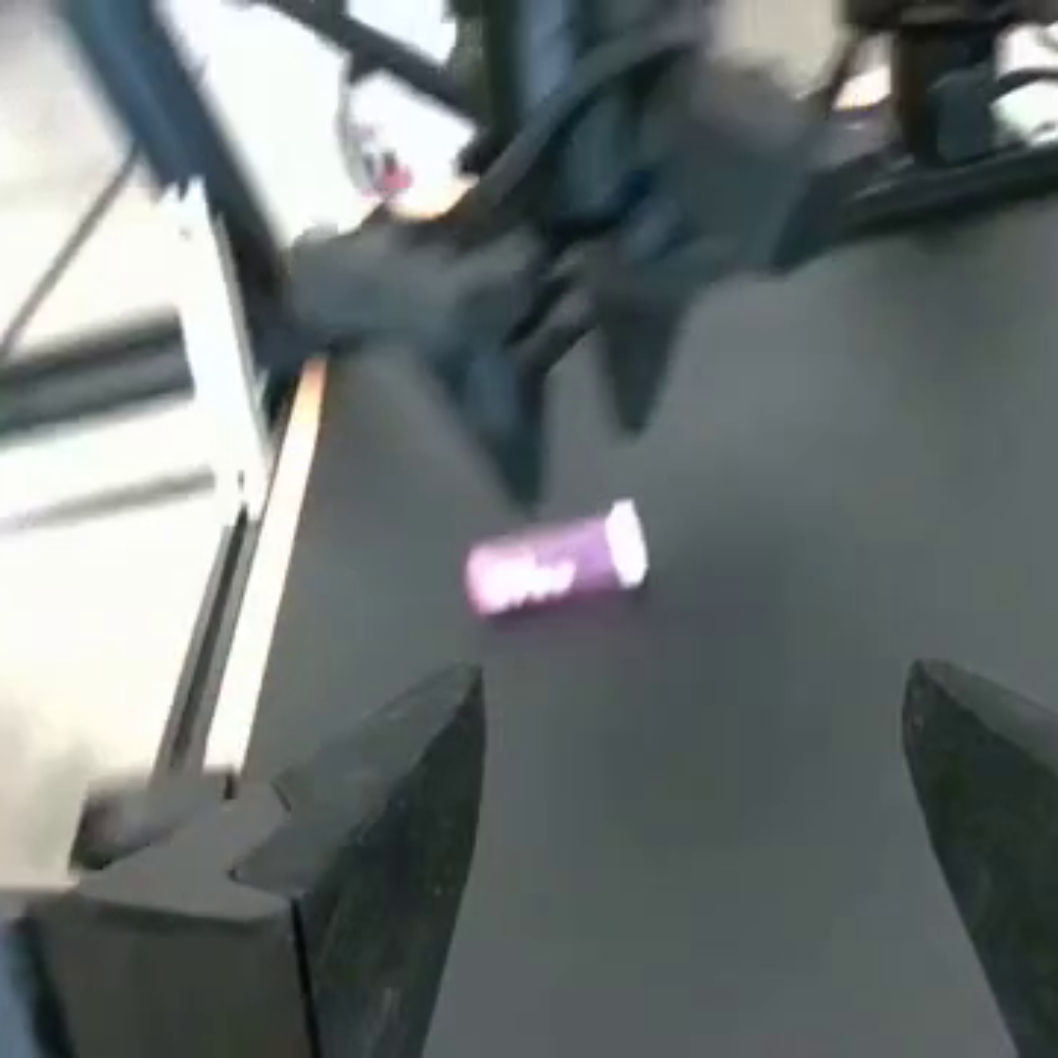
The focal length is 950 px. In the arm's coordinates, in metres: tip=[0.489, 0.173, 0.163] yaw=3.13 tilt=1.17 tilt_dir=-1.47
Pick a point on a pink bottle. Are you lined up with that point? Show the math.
Pink bottle: at (553, 562)
Going straight down, the gripper lands: below the picture
Offset right in the picture ~ -0.070 m
Offset up in the picture ~ 0.179 m
Picture right, in the arm's axes = (cos(yaw), sin(yaw)) = (cos(3.13), sin(3.13)) = (-1.000, 0.012)
Picture up, in the arm's axes = (-sin(yaw), cos(yaw)) = (-0.012, -1.000)
Move = offset right * picture right + offset up * picture up = -0.070 * (-1.000, 0.012) + 0.179 * (-0.012, -1.000) = (0.068, -0.180) m
New position = tip + move = (0.489, 0.173) + (0.068, -0.180) = (0.557, -0.007) m
Distance to move = sqrt(0.068**2 + (-0.180)**2) = 0.192 m
Lined up (within 0.02 m)? 0.192 >= 0.02, so no
